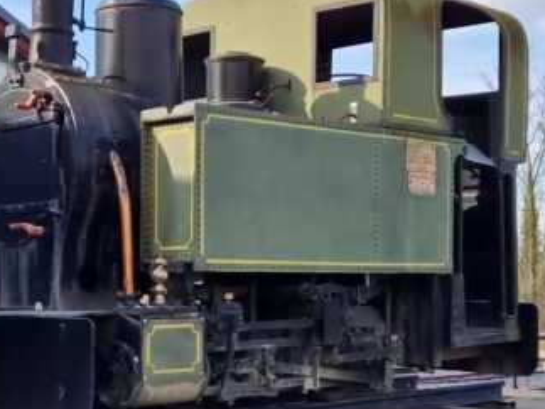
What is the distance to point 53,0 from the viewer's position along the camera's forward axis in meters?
5.89

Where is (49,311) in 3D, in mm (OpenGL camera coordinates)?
(-1020, -490, -5288)

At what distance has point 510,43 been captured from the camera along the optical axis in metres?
7.34

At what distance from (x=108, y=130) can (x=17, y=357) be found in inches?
47.9

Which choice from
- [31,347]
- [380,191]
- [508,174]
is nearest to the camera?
[31,347]

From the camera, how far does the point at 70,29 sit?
19.5ft

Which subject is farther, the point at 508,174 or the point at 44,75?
the point at 508,174

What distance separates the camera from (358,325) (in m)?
6.34

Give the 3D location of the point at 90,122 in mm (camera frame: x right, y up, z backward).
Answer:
(-881, 395, -5586)

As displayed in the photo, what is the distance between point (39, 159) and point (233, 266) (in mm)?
1072

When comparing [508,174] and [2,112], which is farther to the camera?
[508,174]

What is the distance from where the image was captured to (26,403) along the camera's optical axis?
16.6ft

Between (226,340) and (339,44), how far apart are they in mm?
2171

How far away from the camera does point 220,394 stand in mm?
5639

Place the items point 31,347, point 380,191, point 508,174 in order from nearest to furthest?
1. point 31,347
2. point 380,191
3. point 508,174

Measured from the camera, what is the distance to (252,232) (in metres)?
5.59

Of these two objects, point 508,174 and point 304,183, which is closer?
point 304,183

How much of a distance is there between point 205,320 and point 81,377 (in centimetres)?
76

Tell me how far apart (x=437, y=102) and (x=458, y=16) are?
2.34 feet

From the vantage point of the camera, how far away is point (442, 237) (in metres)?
6.67

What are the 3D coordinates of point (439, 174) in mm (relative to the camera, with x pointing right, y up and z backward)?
(959, 170, -6648)

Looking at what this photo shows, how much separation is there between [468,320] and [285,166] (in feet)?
7.47

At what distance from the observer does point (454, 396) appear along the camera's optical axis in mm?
7390
